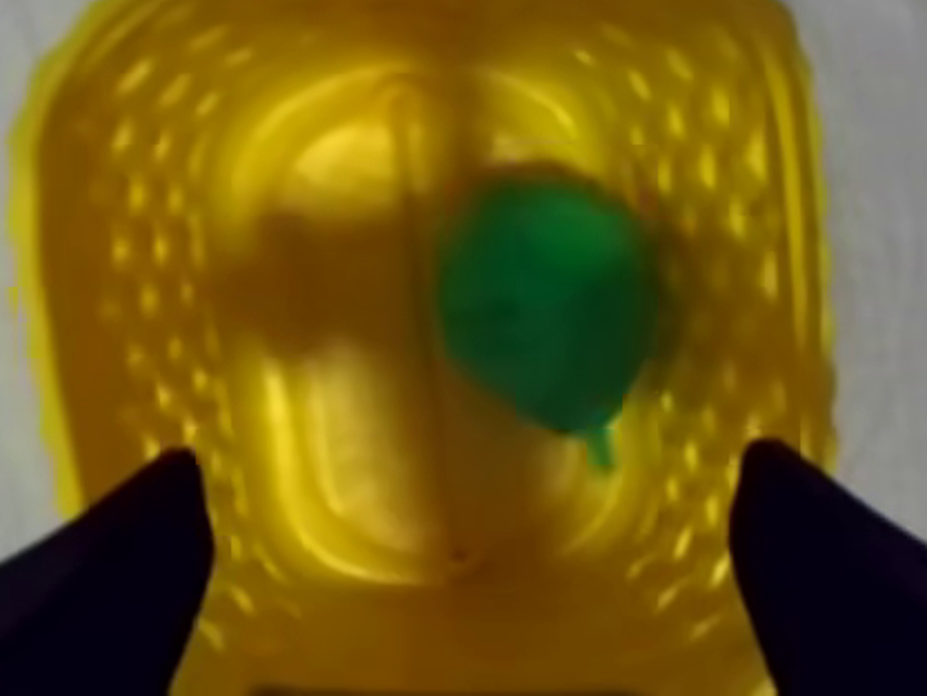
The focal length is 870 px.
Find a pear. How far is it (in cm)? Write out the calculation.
Position in the image: (552, 301)
Endpoints: (450, 232), (648, 359)
Span in pixels = √((648 - 450)² + (359 - 232)²) = 235 px
Physical span ≈ 7.4 cm
Distance from the camera = focal length · physical span / span in pixels = 870 · 7.4 / 235 = 27.4 cm
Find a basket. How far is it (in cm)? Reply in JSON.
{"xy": [112, 194], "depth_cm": 20.2}
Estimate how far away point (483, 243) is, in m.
0.26
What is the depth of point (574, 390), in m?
0.26
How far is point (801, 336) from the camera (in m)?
0.20
